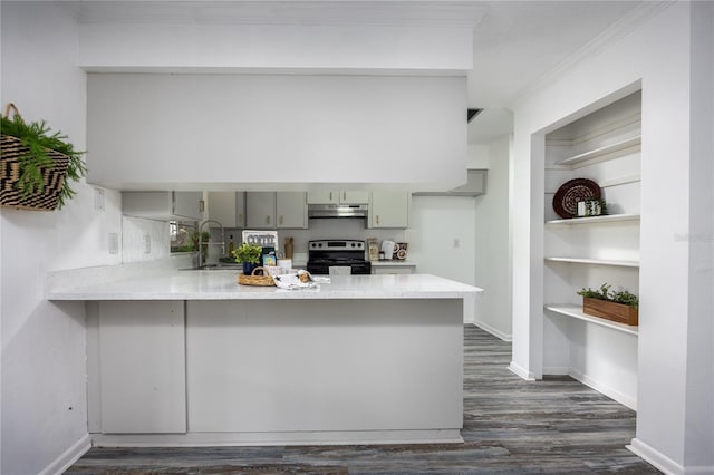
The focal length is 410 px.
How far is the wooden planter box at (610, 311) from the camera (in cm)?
280.8
